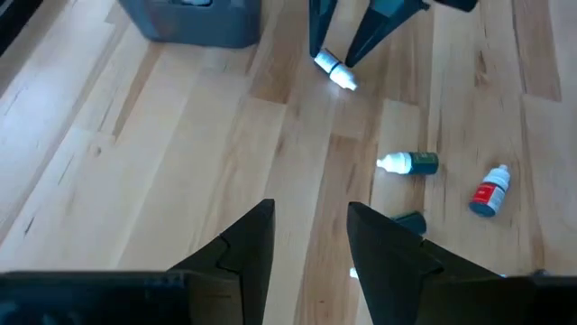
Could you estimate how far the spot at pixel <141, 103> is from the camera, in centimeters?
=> It's 26.4 centimeters away.
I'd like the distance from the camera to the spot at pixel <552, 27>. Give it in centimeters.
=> Maybe 32.7 centimeters.
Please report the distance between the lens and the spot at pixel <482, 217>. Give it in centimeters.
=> Around 24.0 centimeters.
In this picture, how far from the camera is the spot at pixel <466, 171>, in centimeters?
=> 25.5 centimeters from the camera.
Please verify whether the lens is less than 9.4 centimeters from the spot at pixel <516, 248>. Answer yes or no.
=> no
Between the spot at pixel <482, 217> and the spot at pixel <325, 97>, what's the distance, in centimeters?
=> Best guess: 17.0 centimeters.
